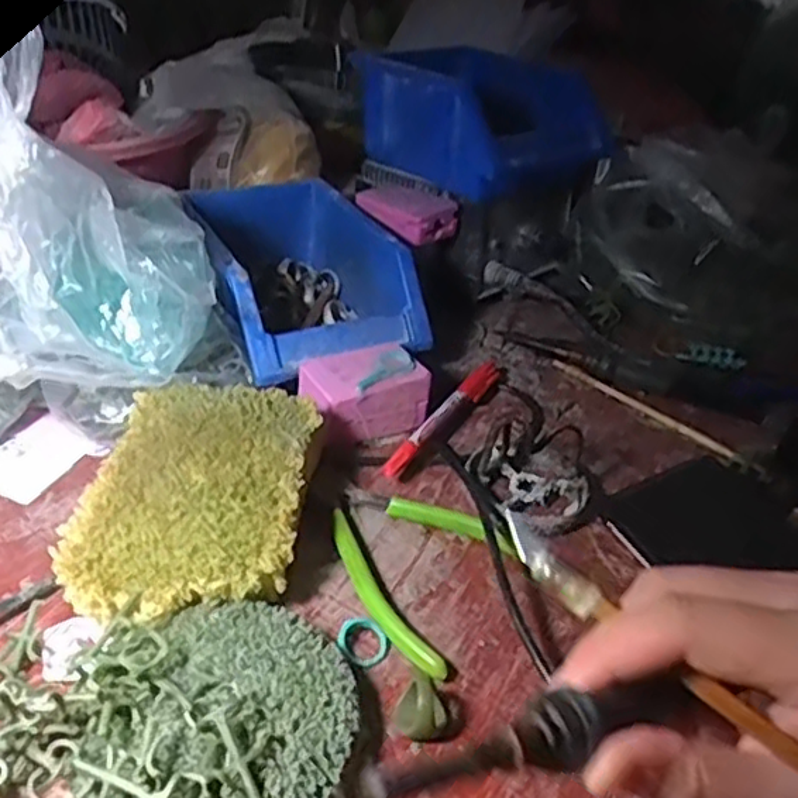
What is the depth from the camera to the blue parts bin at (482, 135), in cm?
63.4
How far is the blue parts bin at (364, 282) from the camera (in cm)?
55.6
